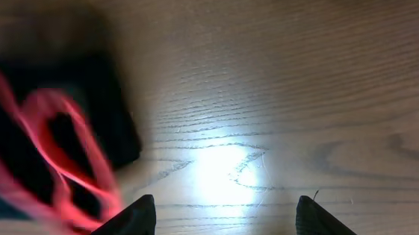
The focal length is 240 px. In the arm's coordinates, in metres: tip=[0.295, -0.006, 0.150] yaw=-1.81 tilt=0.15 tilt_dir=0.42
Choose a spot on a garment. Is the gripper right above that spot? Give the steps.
Garment: at (57, 156)
Where the gripper would land: (242, 111)
Error right in the image ≈ -0.186 m
Error up in the image ≈ -0.043 m
Image right, in the arm's axes = (cos(yaw), sin(yaw)) = (cos(-1.81), sin(-1.81)) = (-0.237, -0.972)
Image up, in the arm's axes = (-sin(yaw), cos(yaw)) = (0.972, -0.237)
Move = error right × image right + error up × image up = -0.186 × (-0.237, -0.972) + (-0.043) × (0.972, -0.237) = (0.002, 0.191) m
New position = tip + move = (0.295, -0.006) + (0.002, 0.191) = (0.297, 0.185) m
Length of the move = √(0.002² + 0.191²) = 0.191 m
Lined up (within 0.02 m)? 0.191 ≥ 0.02, so no
